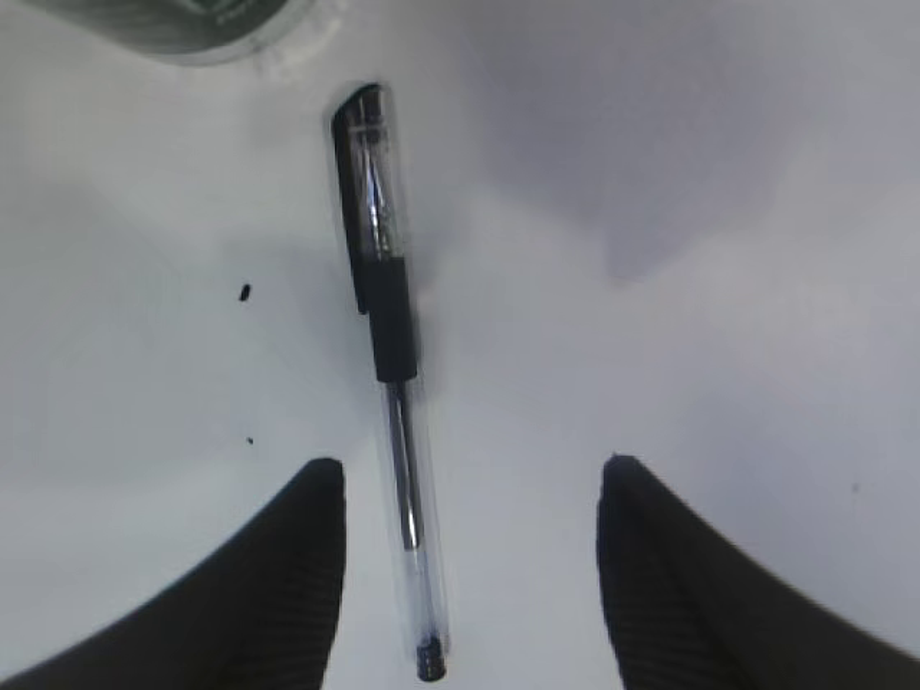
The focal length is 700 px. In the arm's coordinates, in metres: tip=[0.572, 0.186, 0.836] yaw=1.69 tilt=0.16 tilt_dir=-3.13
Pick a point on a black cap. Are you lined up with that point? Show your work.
Black cap: pixel (384, 360)
Spot straight below the gripper: (466, 400)
Offset right in the image ≈ -0.020 m
Offset up in the image ≈ 0.012 m
Image right, in the arm's axes = (cos(yaw), sin(yaw)) = (cos(1.69), sin(1.69)) = (-0.119, 0.993)
Image up, in the arm's axes = (-sin(yaw), cos(yaw)) = (-0.993, -0.119)
Move = offset right × image right + offset up × image up = -0.020 × (-0.119, 0.993) + 0.012 × (-0.993, -0.119) = (-0.010, -0.021) m
Target = tip + move = (0.572, 0.186) + (-0.010, -0.021) = (0.562, 0.165) m
Distance to move = √((-0.010)² + (-0.021)²) = 0.023 m
Lined up (within 0.02 m)? 0.023 ≥ 0.02, so no
